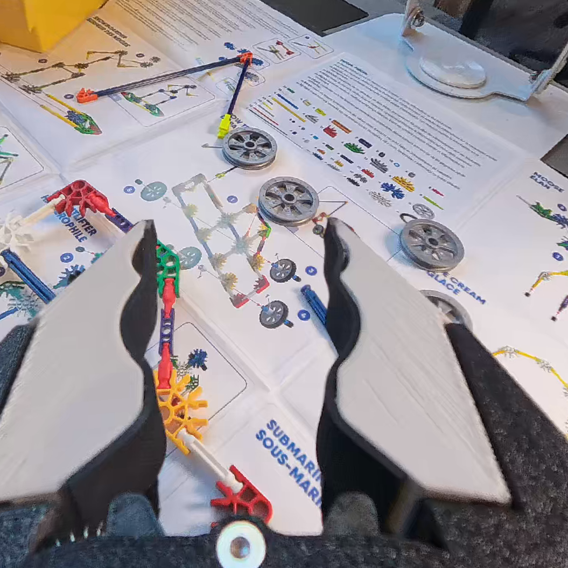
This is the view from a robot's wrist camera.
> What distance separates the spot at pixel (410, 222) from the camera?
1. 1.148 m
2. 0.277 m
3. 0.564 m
2
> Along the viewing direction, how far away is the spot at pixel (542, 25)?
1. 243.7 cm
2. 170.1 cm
1
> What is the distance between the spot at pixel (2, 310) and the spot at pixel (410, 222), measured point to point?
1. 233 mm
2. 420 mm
1
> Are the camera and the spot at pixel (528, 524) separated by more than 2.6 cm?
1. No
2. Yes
2
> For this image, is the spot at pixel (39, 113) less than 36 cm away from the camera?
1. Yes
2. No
1
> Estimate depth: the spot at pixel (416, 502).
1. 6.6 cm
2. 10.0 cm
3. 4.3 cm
1
